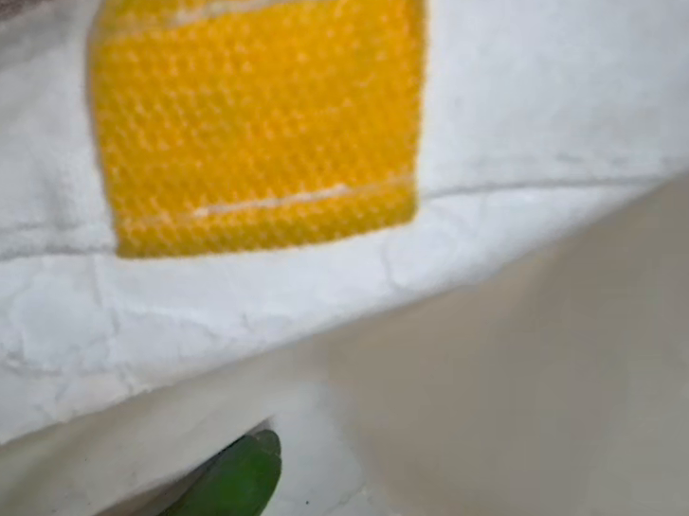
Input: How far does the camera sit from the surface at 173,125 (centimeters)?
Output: 6.9 cm
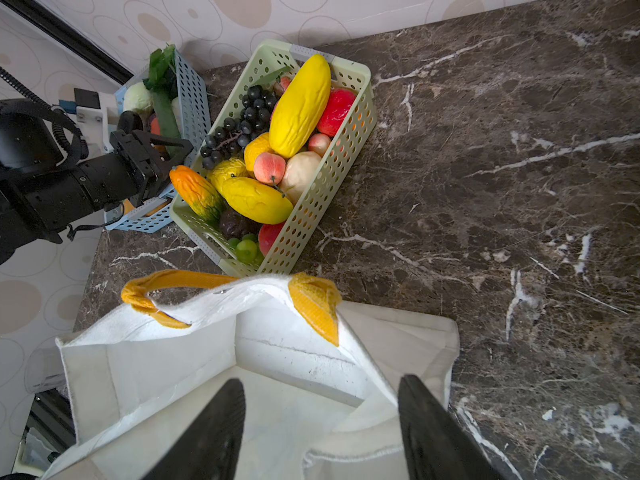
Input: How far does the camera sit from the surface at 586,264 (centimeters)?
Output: 26.7 cm
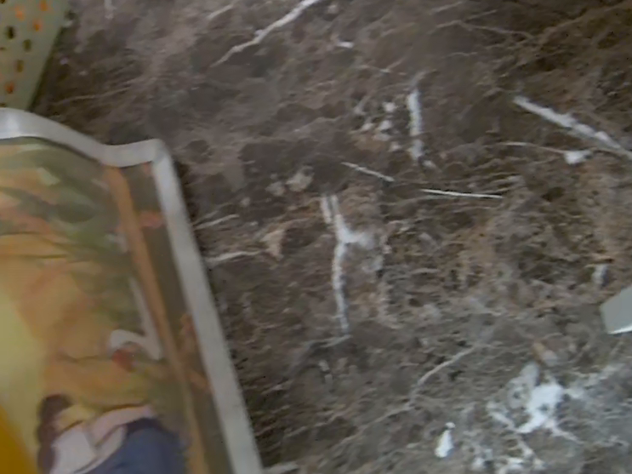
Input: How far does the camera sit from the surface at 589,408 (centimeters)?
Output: 26.1 cm
